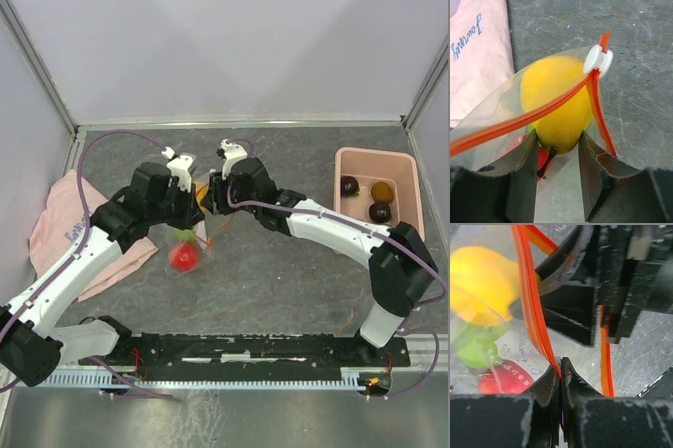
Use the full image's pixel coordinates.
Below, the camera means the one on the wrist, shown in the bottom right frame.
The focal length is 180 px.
Looking at the spot at pixel x=450, y=368 and the spot at pixel x=513, y=406, what sits nearer the lens is the spot at pixel x=513, y=406.
The distance separating the spot at pixel x=610, y=328 and the spot at pixel x=623, y=355 is roughly 29 centimetres.
In this photo, of the spot at pixel x=590, y=363 and the spot at pixel x=596, y=282, the one closer to the camera is the spot at pixel x=596, y=282.
The spot at pixel x=467, y=267 sits 15 centimetres from the camera.
